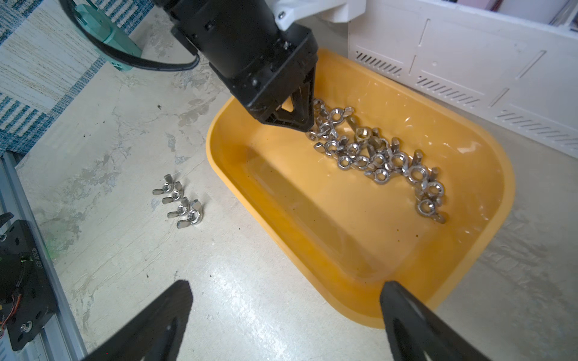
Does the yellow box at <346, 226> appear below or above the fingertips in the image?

above

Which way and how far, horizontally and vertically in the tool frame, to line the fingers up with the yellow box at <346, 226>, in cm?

right: 6.4 centimetres; down: 5.3 centimetres

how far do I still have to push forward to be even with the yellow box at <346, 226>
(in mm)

112 millimetres

